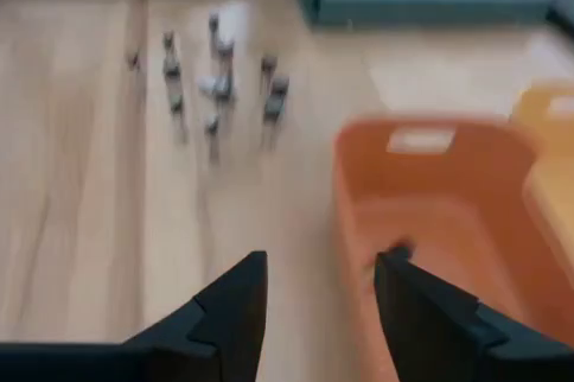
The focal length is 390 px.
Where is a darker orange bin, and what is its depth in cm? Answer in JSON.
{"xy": [431, 172], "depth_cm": 29.5}
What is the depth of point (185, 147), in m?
0.330
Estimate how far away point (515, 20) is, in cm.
50.2
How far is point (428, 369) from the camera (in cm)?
7.5
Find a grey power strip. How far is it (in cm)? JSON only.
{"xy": [340, 4], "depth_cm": 44.9}
